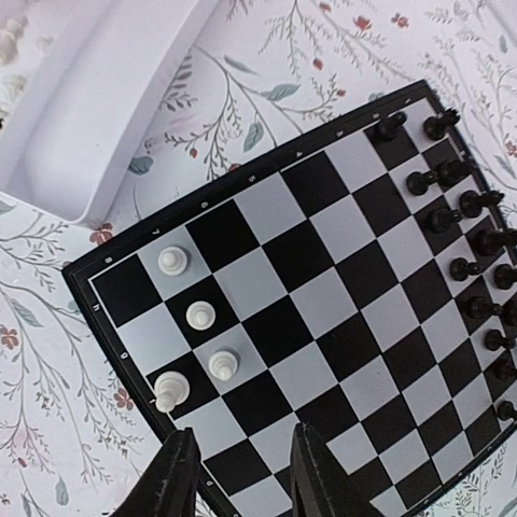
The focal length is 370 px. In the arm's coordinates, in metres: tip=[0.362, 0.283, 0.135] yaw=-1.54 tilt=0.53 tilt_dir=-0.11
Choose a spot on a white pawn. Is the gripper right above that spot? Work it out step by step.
White pawn: at (172, 388)
Going straight down, the gripper lands at: (226, 367)
Gap right in the image ≈ -0.029 m
Gap up in the image ≈ -0.010 m
Image right, in the arm's axes = (cos(yaw), sin(yaw)) = (cos(-1.54), sin(-1.54)) = (0.031, -1.000)
Image up, in the arm's axes = (-sin(yaw), cos(yaw)) = (1.000, 0.031)
Move = gap right × image right + gap up × image up = -0.029 × (0.031, -1.000) + (-0.010) × (1.000, 0.031) = (-0.011, 0.029) m
Goal = tip + move = (0.362, 0.283) + (-0.011, 0.029) = (0.351, 0.312) m
Distance to move = √((-0.011)² + 0.029²) = 0.031 m
Lined up (within 0.02 m)? 0.031 ≥ 0.02, so no
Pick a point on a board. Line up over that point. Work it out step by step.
Board: at (320, 264)
Going straight down, the gripper lands at: (226, 367)
Gap right in the image ≈ 0.056 m
Gap up in the image ≈ 0.056 m
Image right, in the arm's axes = (cos(yaw), sin(yaw)) = (cos(-1.54), sin(-1.54)) = (0.031, -1.000)
Image up, in the arm's axes = (-sin(yaw), cos(yaw)) = (1.000, 0.031)
Move = gap right × image right + gap up × image up = 0.056 × (0.031, -1.000) + 0.056 × (1.000, 0.031) = (0.058, -0.054) m
Goal = tip + move = (0.362, 0.283) + (0.058, -0.054) = (0.420, 0.229) m
Distance to move = √(0.058² + (-0.054)²) = 0.079 m
Already lined up (within 0.02 m)? 0.079 ≥ 0.02, so no
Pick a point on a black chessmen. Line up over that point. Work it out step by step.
Black chessmen: at (435, 126)
Going straight down, the gripper lands at: (226, 367)
Gap right in the image ≈ 0.145 m
Gap up in the image ≈ 0.147 m
Image right, in the arm's axes = (cos(yaw), sin(yaw)) = (cos(-1.54), sin(-1.54)) = (0.031, -1.000)
Image up, in the arm's axes = (-sin(yaw), cos(yaw)) = (1.000, 0.031)
Move = gap right × image right + gap up × image up = 0.145 × (0.031, -1.000) + 0.147 × (1.000, 0.031) = (0.151, -0.140) m
Goal = tip + move = (0.362, 0.283) + (0.151, -0.140) = (0.513, 0.143) m
Distance to move = √(0.151² + (-0.140)²) = 0.206 m
Already lined up (within 0.02 m)? 0.206 ≥ 0.02, so no
